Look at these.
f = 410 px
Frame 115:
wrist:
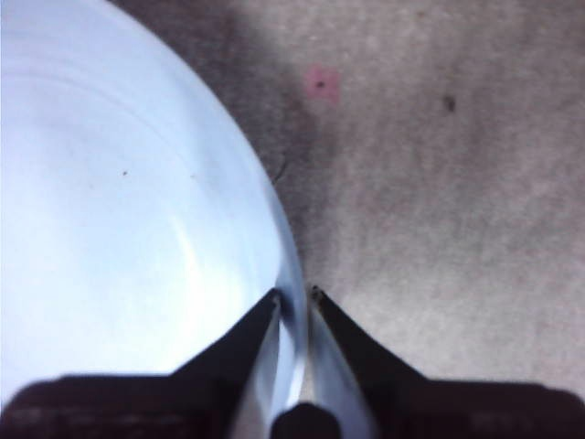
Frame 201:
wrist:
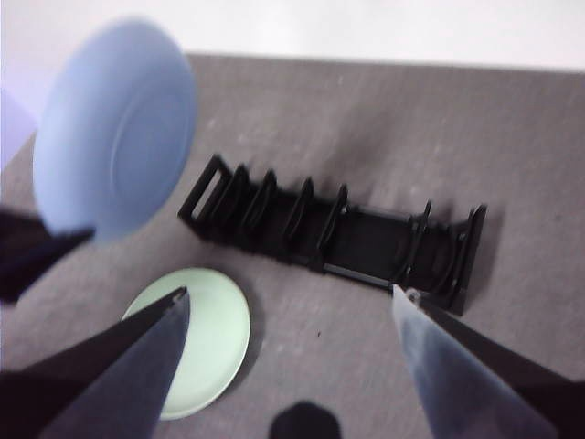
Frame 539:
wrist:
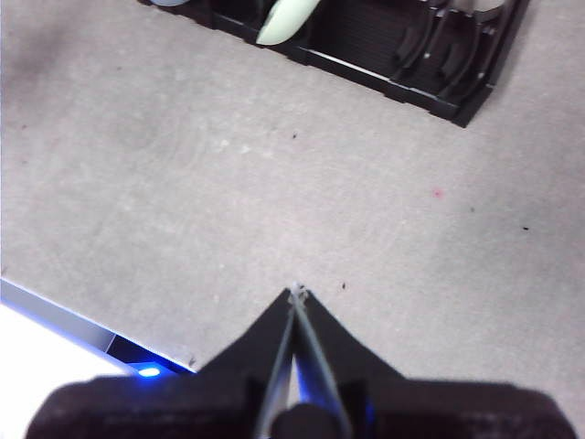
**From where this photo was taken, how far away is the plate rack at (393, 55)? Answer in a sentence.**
The estimated depth of the plate rack at (393, 55) from the camera is 44.6 cm.

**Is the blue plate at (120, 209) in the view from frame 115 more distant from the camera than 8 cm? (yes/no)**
yes

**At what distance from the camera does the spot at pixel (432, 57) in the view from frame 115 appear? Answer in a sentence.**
The estimated depth of the spot at pixel (432, 57) in the view from frame 115 from the camera is 12.0 cm.

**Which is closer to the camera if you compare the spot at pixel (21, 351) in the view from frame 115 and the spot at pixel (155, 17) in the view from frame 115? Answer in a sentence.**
Depth-wise, of the spot at pixel (21, 351) in the view from frame 115 and the spot at pixel (155, 17) in the view from frame 115, the nearer is the spot at pixel (155, 17) in the view from frame 115.

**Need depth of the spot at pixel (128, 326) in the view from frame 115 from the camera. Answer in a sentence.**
The spot at pixel (128, 326) in the view from frame 115 has a depth from the camera of 16.2 cm.

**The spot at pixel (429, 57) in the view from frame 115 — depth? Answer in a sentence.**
The spot at pixel (429, 57) in the view from frame 115 appears at a camera distance of 12.0 cm.

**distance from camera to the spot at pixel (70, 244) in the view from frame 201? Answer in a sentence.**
The camera sees the spot at pixel (70, 244) in the view from frame 201 at a depth of 34.3 cm.

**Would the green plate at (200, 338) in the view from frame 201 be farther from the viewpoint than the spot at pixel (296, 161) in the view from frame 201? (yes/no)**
no

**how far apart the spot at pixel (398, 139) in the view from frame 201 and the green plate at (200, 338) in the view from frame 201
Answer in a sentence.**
The spot at pixel (398, 139) in the view from frame 201 and the green plate at (200, 338) in the view from frame 201 sit about 43.2 cm from each other.

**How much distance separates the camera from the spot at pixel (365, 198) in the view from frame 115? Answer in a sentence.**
The camera sees the spot at pixel (365, 198) in the view from frame 115 at a depth of 13.5 cm.

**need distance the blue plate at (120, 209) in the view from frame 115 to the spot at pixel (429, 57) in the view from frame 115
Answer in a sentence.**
The distance of the blue plate at (120, 209) in the view from frame 115 from the spot at pixel (429, 57) in the view from frame 115 is about 11.4 cm.

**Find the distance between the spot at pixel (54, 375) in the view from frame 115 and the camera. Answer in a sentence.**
The distance from the camera to the spot at pixel (54, 375) in the view from frame 115 comes out to 17.1 cm.

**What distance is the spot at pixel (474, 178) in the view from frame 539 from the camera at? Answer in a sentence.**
As far as I can tell, the spot at pixel (474, 178) in the view from frame 539 is 41.9 cm from the camera.

